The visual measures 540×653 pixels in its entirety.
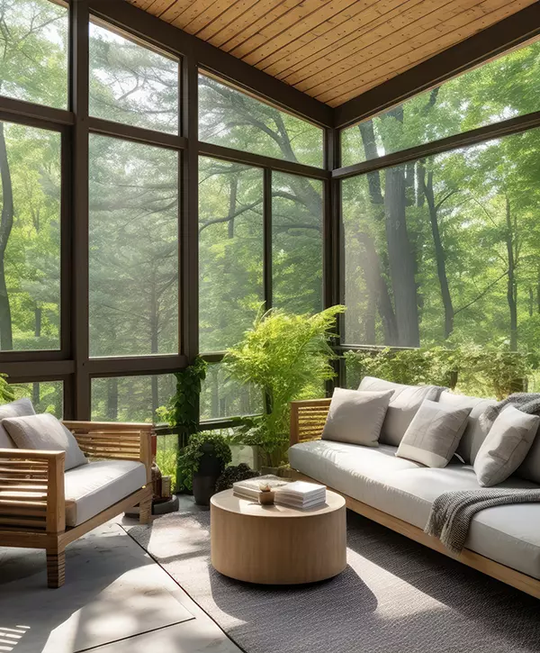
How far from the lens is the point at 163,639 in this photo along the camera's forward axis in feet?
8.97

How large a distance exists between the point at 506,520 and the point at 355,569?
3.20ft

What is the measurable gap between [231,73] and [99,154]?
5.00 ft

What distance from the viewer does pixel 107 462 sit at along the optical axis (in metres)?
4.20

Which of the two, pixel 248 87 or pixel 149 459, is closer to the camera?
pixel 149 459

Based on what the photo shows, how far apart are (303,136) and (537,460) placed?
396cm

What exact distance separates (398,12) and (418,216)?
1.62m

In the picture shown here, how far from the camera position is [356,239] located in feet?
20.1

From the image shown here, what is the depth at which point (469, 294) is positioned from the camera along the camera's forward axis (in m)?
5.00

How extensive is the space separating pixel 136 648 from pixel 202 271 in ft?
11.1

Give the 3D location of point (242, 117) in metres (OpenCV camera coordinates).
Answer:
(-0.25, -1.92, 5.75)

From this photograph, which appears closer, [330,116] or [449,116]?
[449,116]

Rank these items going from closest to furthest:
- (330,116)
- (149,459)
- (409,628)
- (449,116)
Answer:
1. (409,628)
2. (149,459)
3. (449,116)
4. (330,116)

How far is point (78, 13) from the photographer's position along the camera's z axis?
477cm

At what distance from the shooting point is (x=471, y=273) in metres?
4.98

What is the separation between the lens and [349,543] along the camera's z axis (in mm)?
3992

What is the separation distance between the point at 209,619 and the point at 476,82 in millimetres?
4307

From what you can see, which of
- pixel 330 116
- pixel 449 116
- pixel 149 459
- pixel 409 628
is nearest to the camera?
pixel 409 628

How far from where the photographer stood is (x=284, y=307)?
6051 mm

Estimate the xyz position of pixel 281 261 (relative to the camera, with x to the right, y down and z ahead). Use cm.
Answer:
(11, -63, 604)

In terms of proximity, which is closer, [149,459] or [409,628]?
[409,628]

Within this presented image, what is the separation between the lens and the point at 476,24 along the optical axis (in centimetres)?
477

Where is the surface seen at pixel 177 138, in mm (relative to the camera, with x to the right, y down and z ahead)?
(-783, -1596, 5309)
